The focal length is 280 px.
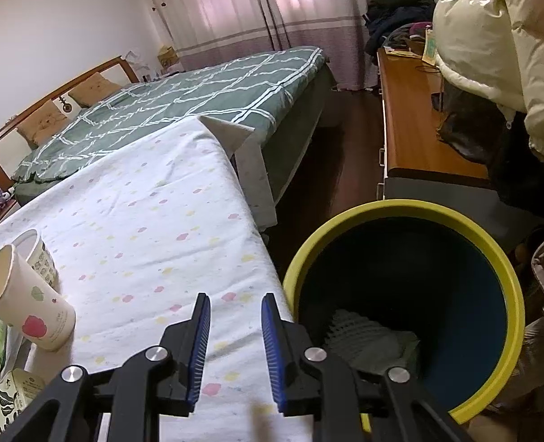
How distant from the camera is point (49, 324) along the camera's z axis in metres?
0.16

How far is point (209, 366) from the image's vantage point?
15.2cm

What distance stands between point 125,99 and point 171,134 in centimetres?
232.5

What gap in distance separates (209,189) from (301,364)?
24.6cm

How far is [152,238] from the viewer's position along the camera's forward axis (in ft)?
0.84

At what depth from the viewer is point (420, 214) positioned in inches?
10.89

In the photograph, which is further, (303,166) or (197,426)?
(303,166)

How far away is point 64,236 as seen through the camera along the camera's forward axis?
29.9cm

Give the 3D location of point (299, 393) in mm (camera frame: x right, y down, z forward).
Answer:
(9, 47, 65)

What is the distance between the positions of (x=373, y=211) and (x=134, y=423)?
0.944ft

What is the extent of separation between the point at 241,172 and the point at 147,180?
0.718 feet

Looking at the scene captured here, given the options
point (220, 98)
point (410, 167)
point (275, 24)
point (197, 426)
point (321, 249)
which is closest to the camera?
point (197, 426)

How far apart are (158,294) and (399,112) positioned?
843mm

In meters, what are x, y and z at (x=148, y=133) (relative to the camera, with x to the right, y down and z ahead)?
(-0.549, -0.407, 1.118)

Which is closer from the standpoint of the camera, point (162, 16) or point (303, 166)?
point (303, 166)

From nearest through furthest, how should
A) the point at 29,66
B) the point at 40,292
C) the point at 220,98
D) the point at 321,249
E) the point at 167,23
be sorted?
the point at 40,292
the point at 321,249
the point at 220,98
the point at 29,66
the point at 167,23

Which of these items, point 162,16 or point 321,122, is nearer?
point 321,122

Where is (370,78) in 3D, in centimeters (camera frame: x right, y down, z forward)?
(102.4, -141.9, 237.5)

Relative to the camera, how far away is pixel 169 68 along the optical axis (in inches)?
118.97

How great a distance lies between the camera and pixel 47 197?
37.2 centimetres

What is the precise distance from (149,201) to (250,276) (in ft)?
0.59

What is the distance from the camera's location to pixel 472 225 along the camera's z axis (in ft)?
0.79

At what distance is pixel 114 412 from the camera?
0.05 meters
